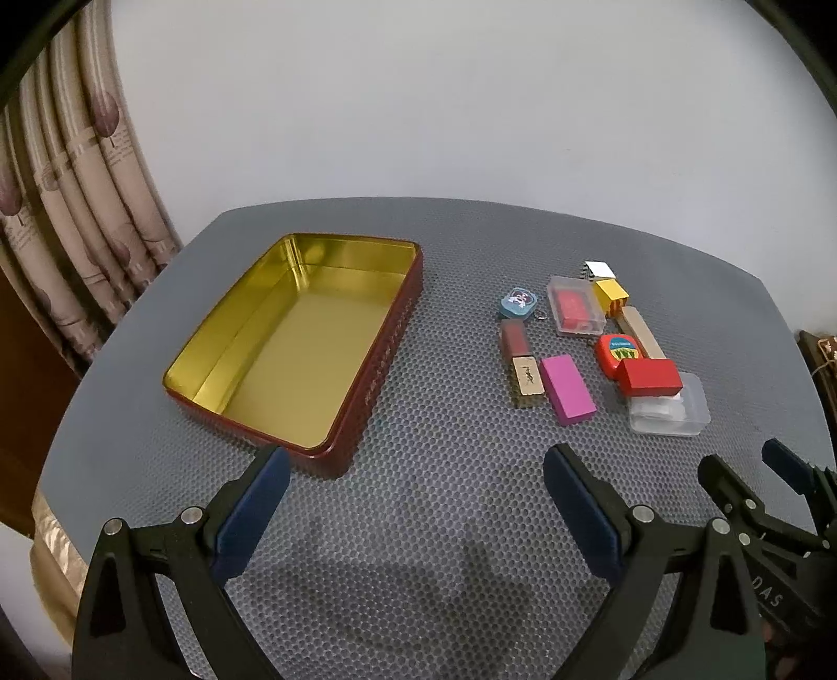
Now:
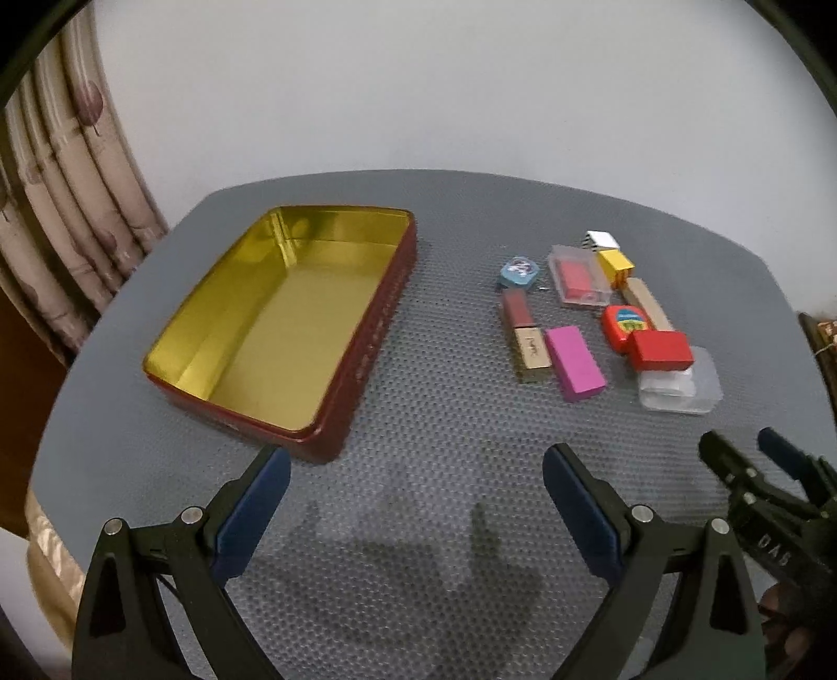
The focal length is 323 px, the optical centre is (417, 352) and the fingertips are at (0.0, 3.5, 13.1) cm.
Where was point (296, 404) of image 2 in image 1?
[308, 422]
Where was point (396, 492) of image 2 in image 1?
[398, 506]
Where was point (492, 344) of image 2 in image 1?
[491, 372]
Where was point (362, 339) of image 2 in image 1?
[371, 364]
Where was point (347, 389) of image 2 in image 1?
[356, 411]
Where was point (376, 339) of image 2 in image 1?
[383, 365]
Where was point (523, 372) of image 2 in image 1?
[519, 398]
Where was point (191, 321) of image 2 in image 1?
[207, 341]
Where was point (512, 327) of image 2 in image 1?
[510, 355]
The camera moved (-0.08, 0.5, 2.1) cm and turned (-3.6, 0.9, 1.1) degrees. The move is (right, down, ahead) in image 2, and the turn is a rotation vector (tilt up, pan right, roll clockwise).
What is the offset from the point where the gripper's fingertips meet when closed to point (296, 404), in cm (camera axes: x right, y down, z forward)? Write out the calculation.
Same point in image 1: (308, 422)
Lens distortion: small
Without the rotation = (308, 422) rotated by (3.6, -0.9, -1.1) degrees = (305, 403)
Disparity in x = 305 - 296 = 9 px, too small to triangulate
Depth: about 24.8 cm
Right of the camera: about -9.9 cm
Down from the camera: about 4.2 cm
Offset = (right, down, depth) - fingertips = (-9.9, 4.2, 24.8) - (0.0, 3.5, 13.1) = (-9.9, 0.7, 11.7) cm
Would closing now pinch that exact spot? no
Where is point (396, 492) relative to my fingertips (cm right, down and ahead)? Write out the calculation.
Same point in image 1: (398, 506)
Lens distortion: too large to triangulate
Depth: about 20.0 cm
Right of the camera: about -1.4 cm
Down from the camera: about 9.3 cm
Offset = (right, down, depth) - fingertips = (-1.4, 9.3, 20.0) - (0.0, 3.5, 13.1) = (-1.4, 5.8, 6.9) cm
Would closing now pinch that exact spot? no
